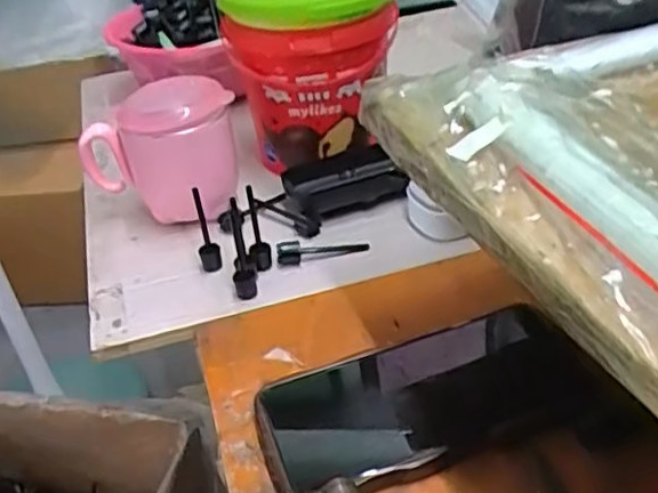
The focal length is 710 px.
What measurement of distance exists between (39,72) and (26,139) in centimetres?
43.1

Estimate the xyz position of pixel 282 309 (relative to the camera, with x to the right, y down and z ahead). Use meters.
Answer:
(-0.029, 0.040, 0.453)

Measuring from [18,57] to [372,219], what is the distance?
3.723ft

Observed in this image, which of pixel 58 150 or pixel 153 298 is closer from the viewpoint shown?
pixel 153 298

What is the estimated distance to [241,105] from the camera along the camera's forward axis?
71.7cm

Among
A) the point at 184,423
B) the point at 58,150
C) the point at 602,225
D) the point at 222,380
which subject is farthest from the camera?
the point at 58,150

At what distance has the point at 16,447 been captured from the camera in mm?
871

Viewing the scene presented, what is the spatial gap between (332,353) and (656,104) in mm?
207

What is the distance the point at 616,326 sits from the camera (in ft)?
0.673

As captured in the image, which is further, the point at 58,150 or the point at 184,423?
the point at 58,150

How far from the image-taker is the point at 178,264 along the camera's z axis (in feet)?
1.641

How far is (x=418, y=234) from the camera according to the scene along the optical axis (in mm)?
507

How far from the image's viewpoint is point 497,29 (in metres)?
0.539

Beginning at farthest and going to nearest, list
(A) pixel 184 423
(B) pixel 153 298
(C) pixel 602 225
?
(A) pixel 184 423 > (B) pixel 153 298 > (C) pixel 602 225

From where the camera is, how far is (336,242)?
1.659ft

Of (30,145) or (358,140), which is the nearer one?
(358,140)

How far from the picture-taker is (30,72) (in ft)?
3.814

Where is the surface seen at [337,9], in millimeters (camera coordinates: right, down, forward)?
(6, -162, 487)

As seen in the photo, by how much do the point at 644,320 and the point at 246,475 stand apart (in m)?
0.219

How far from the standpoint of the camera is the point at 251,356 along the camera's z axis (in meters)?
0.417

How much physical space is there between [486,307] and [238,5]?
11.52 inches

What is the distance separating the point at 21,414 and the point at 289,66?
0.535 m

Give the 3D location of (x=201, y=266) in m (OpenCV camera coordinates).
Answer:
(-0.088, 0.014, 0.494)
